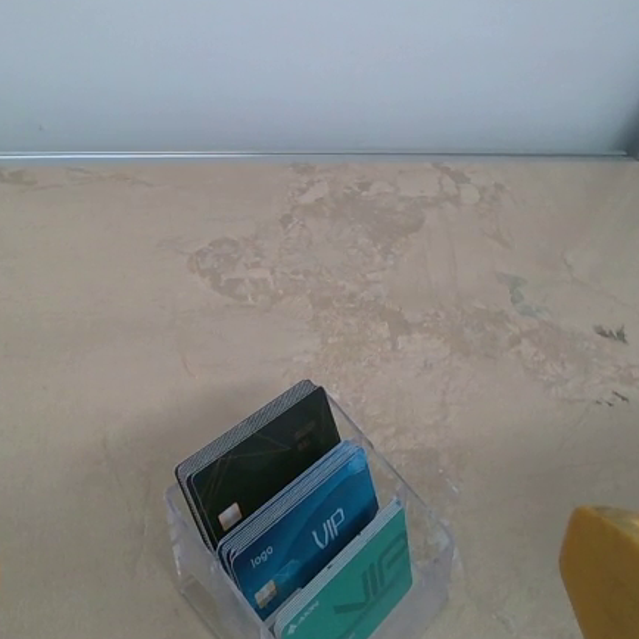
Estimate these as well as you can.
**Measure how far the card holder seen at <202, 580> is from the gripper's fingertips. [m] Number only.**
0.182

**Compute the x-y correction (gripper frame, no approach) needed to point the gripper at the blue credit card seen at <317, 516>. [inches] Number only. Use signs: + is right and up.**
[0.9, -4.8]

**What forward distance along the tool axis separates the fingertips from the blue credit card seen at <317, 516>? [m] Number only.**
0.130

